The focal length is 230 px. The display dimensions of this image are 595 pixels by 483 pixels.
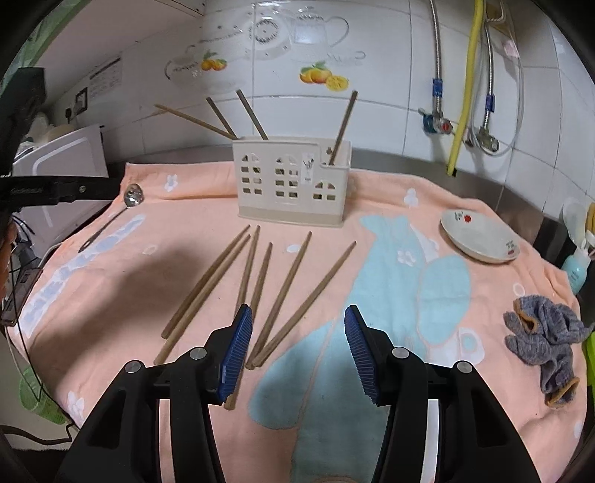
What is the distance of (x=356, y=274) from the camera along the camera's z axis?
289 millimetres

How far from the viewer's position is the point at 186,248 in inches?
12.77

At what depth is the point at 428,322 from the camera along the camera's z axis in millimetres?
219

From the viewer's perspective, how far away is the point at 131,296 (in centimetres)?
23.7

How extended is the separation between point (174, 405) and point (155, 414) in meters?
0.016

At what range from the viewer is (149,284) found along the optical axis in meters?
0.257

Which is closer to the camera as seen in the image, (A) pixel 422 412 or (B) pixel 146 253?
(A) pixel 422 412

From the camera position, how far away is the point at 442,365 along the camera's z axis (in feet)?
0.568

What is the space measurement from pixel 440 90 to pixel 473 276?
0.359m

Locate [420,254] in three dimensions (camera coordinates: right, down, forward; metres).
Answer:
(0.196, 0.003, 0.326)

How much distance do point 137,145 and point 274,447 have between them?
2.338ft

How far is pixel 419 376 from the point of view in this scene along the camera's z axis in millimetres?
60

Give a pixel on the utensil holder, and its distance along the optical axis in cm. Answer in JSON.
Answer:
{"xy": [292, 178], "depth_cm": 34.7}

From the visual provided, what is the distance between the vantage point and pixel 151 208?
45.6 centimetres

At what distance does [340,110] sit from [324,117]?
0.038 meters

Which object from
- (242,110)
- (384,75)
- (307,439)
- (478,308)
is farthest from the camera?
(242,110)

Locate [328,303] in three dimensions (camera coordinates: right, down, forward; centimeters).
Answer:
(3.6, 5.6, 24.9)

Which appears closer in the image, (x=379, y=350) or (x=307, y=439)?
(x=379, y=350)
